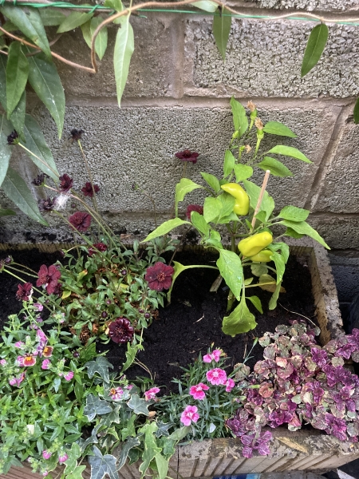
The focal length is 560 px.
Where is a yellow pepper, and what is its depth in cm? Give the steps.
Location: (254, 243)
Endpoints: (239, 250), (271, 235)
Span in pixels = √((271 - 239)² + (250 - 235)²) = 35 px
Actual span ≈ 5.2 cm
Depth = focal length × actual span / span in pixels = 560 × 5.2 / 35 = 83.2 cm
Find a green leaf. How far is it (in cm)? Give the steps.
Location: (123, 55)
Endpoints: (118, 104), (127, 15)
Span in pixels = √((127 - 118)² + (104 - 15)²) = 89 px
Actual span ≈ 11.2 cm
Depth = focal length × actual span / span in pixels = 560 × 11.2 / 89 = 70.5 cm
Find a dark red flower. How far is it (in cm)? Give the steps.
Location: (159, 276)
Endpoints: (149, 287), (169, 266)
Span in pixels = √((169 - 149)² + (287 - 266)²) = 29 px
Actual span ≈ 4.6 cm
Depth = focal length × actual span / span in pixels = 560 × 4.6 / 29 = 88.8 cm
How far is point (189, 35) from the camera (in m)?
0.819
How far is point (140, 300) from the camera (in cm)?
97.2
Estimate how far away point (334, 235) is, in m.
1.149
